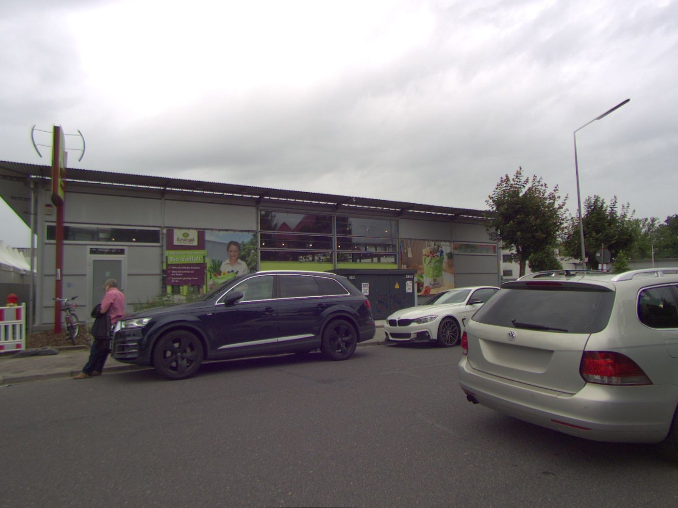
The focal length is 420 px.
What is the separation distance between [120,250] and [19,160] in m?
4.03

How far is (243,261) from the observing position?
1672 centimetres

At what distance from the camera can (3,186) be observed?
1459cm

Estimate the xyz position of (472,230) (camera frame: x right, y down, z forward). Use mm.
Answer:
(7540, -1294, 24213)

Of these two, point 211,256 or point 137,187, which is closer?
point 137,187

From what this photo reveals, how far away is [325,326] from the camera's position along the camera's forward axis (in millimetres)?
7890

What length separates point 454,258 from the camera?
2344cm

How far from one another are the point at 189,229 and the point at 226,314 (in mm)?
9658

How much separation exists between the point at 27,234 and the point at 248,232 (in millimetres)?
7480

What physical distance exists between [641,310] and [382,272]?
12.6m

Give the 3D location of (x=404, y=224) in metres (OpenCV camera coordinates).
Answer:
(3.32, -1.45, 21.54)

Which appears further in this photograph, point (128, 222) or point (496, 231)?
point (496, 231)

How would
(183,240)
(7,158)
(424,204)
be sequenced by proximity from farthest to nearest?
(424,204)
(183,240)
(7,158)

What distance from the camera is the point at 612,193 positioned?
27688mm

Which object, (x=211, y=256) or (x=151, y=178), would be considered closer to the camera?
(x=151, y=178)

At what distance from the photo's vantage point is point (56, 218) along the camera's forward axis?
11542 mm

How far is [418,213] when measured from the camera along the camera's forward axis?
72.6 feet

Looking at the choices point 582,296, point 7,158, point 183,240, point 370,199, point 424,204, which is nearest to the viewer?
point 582,296

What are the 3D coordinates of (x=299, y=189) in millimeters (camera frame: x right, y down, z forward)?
(-1611, -2516, 16856)

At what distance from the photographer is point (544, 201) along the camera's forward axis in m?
20.5

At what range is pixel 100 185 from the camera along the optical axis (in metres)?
14.2

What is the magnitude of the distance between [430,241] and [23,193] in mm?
18631

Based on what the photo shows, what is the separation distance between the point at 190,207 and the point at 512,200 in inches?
584
